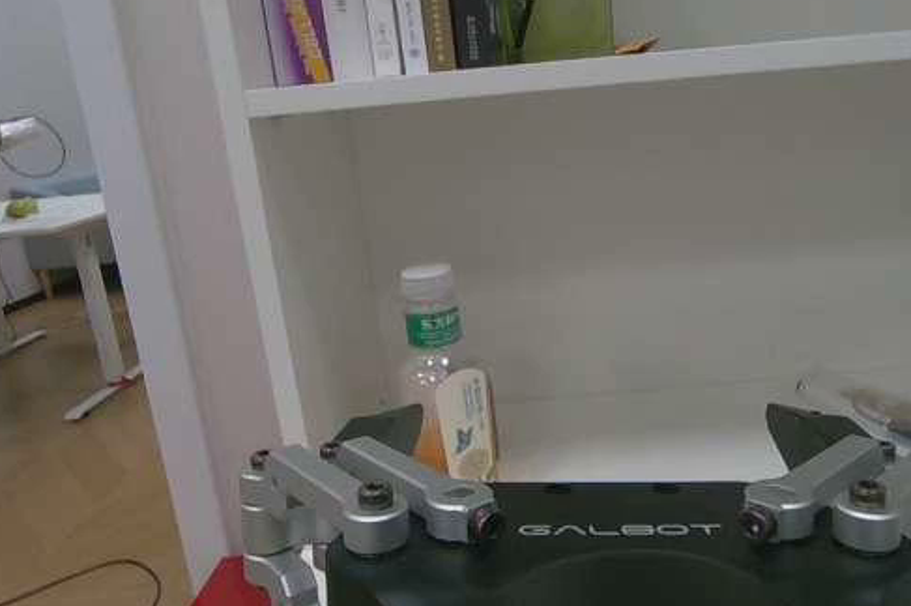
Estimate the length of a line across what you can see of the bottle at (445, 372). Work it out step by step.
Actual size ≈ 6.2 cm
Endpoints: (398, 380), (479, 367)
Apparent size = √((479 − 398)² + (380 − 367)²) = 82 px
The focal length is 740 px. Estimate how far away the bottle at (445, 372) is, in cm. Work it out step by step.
Distance from the camera = focal length × actual size / apparent size = 740 × 6.2 / 82 = 56.0 cm
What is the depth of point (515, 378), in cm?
78.8
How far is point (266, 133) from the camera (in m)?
0.518
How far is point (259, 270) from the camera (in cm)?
50.9
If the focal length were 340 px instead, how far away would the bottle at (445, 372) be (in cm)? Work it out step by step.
Distance from the camera = focal length × actual size / apparent size = 340 × 6.2 / 82 = 25.7 cm
